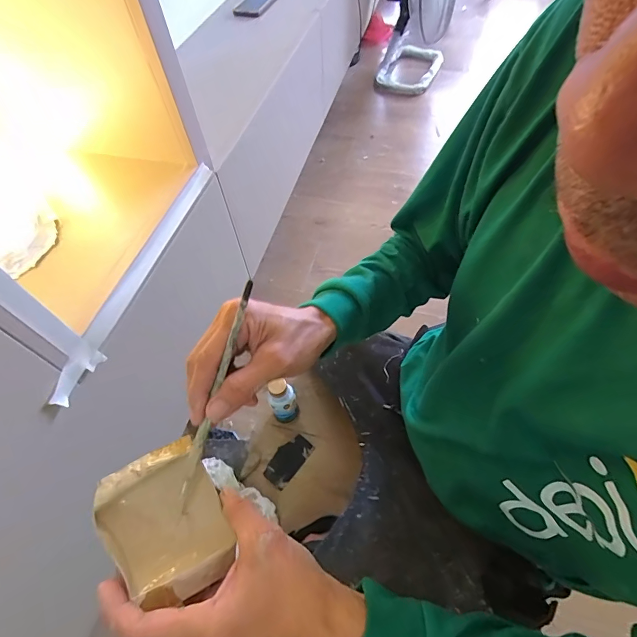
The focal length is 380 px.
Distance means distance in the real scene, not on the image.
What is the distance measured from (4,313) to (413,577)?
18.88 inches

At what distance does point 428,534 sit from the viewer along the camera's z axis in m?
0.437

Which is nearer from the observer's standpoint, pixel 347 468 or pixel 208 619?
pixel 208 619

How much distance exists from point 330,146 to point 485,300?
1.387 m

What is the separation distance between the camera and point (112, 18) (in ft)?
1.654

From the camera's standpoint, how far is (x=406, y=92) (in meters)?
1.778

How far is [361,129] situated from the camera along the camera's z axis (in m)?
1.605

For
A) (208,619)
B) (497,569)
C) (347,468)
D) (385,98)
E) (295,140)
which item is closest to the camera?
(208,619)

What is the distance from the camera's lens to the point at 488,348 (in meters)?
0.322

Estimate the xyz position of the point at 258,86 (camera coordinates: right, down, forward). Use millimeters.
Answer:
(-173, -671, 1090)

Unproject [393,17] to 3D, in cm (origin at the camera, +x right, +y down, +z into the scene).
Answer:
(42.2, -169.2, 211.6)

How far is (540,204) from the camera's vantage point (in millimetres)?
240

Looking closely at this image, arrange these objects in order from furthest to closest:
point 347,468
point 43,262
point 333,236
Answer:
1. point 333,236
2. point 347,468
3. point 43,262

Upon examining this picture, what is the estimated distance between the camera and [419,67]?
6.421 feet

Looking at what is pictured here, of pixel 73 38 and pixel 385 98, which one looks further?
pixel 385 98

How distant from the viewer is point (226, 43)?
37.55 inches

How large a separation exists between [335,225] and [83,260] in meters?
0.880

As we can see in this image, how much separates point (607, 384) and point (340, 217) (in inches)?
45.56

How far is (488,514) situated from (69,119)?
87.0 cm

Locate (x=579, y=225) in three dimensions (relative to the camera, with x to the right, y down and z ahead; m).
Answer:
(0.058, -0.021, 0.083)

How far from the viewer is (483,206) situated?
0.985 ft

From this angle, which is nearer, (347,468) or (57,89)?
(57,89)

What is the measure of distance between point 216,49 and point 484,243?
0.963 meters
